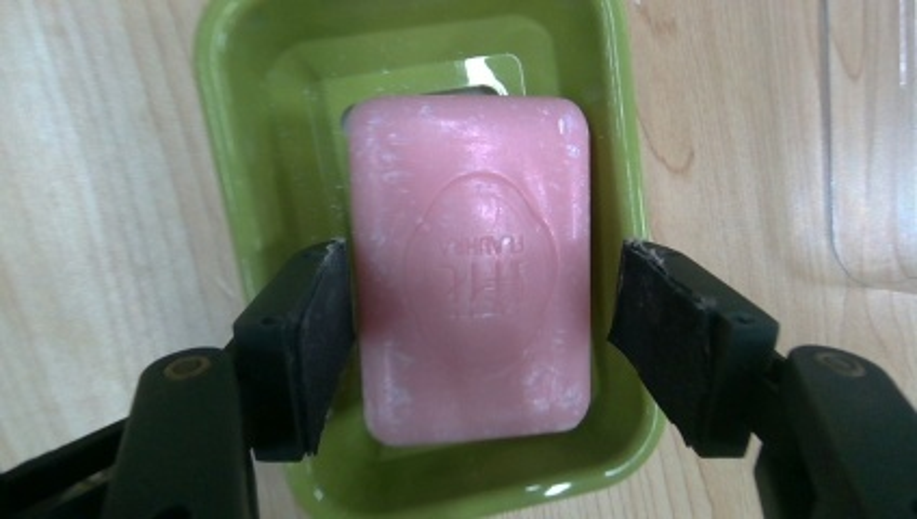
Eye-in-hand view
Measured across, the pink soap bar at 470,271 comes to 1.7 inches.
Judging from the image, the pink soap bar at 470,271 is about 2.8 inches long.
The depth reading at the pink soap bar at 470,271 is 3.5 inches.
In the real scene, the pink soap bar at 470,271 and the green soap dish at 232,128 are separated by 2.2 inches, point to point.
